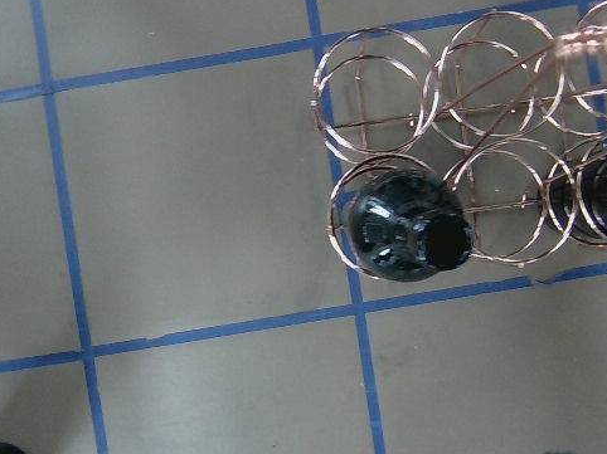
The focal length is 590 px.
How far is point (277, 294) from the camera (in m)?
0.519
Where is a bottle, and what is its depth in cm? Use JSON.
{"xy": [409, 232], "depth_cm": 28.3}
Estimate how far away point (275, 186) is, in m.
0.518
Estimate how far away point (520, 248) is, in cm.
51.4
